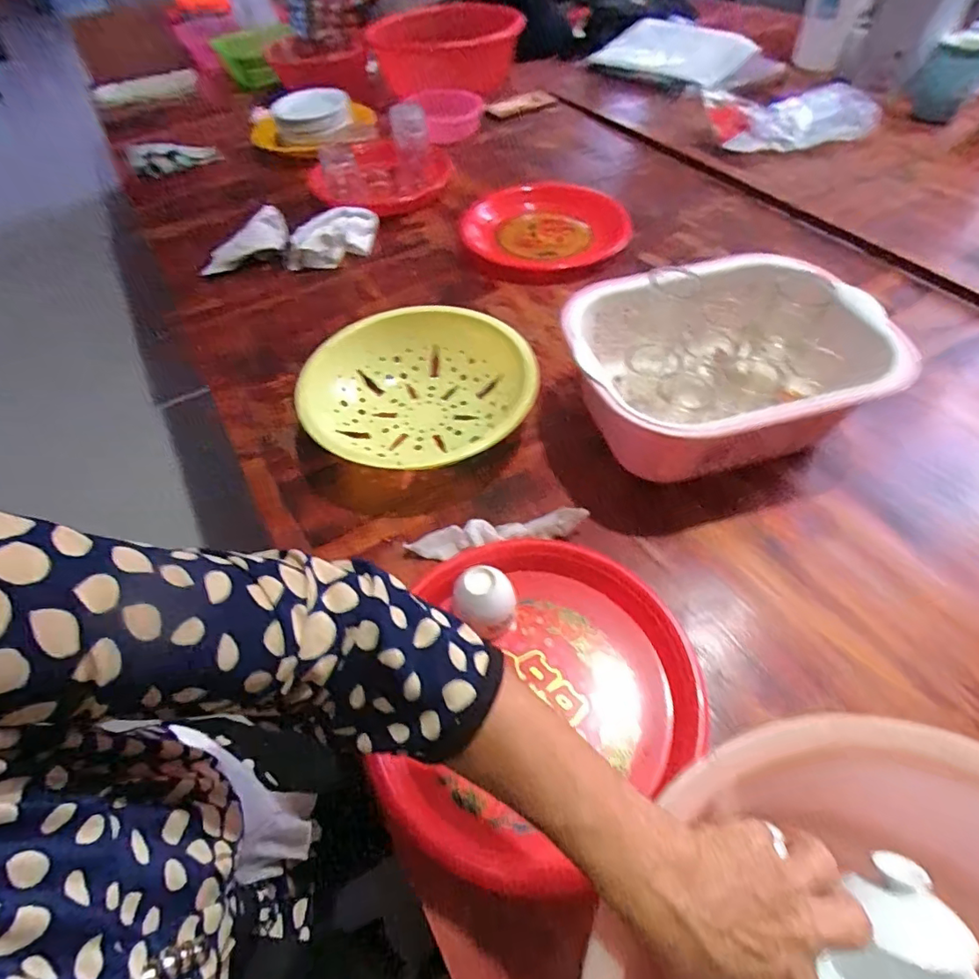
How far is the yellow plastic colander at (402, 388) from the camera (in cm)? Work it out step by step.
Endpoints: (294, 388), (540, 388)
Physical size ≈ 28.3 cm
Size in the image = 540 − 294 = 246 px
Focal length ≈ 540 px
Depth = focal length × physical size / size in the image = 540 × 28.3 / 246 = 62.1 cm
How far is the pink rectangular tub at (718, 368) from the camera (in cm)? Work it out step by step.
Endpoints: (589, 414), (905, 334)
Physical size ≈ 34.2 cm
Size in the image = √((905 − 589)² + (414 − 334)²) = 326 px
Depth = focal length × physical size / size in the image = 540 × 34.2 / 326 = 56.7 cm
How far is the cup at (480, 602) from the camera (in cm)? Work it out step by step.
Endpoints: (484, 565), (484, 639)
Physical size ≈ 6.3 cm
Size in the image = 639 − 565 = 74 px
Depth = focal length × physical size / size in the image = 540 × 6.3 / 74 = 46.0 cm
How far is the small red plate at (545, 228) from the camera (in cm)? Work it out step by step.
Endpoints: (459, 228), (632, 228)
Physical size ≈ 28.3 cm
Size in the image = 632 − 459 = 173 px
Depth = focal length × physical size / size in the image = 540 × 28.3 / 173 = 88.3 cm
